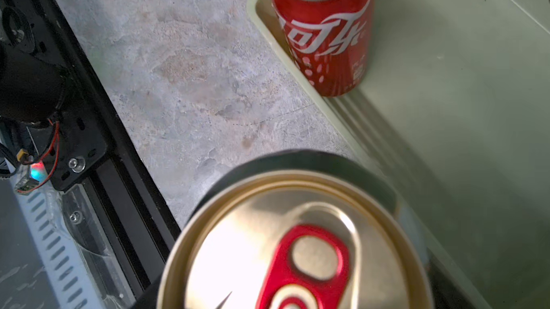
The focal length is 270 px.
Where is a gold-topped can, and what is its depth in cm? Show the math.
Position in the image: (296, 296)
Opposite edges: (164, 272), (424, 272)
Span in the image = 424 - 164 = 260 px
Real span ≈ 6.1 cm
Distance = focal length * real span / span in the image = 270 * 6.1 / 260 = 6.3 cm
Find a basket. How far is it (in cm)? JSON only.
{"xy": [509, 110], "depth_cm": 22.9}
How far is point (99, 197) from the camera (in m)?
0.28
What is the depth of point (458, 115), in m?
0.23
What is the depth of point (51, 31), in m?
0.33
